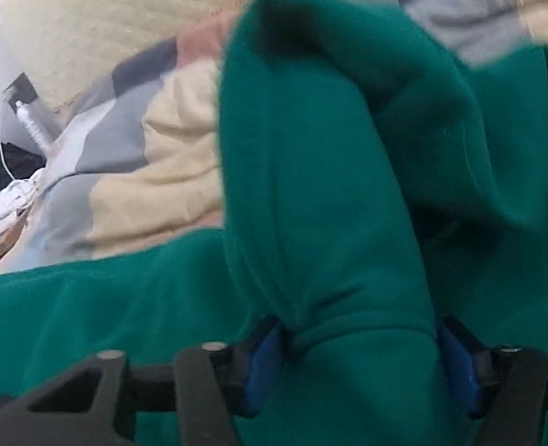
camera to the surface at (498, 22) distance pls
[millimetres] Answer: Around 453 mm
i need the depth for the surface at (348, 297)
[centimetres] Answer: Around 12.3 cm
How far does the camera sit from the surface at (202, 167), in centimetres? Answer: Around 58.7 cm
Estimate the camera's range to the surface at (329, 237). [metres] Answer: Around 0.130 m
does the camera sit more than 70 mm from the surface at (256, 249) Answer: Yes
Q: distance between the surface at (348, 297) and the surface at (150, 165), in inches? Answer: Around 23.2 in
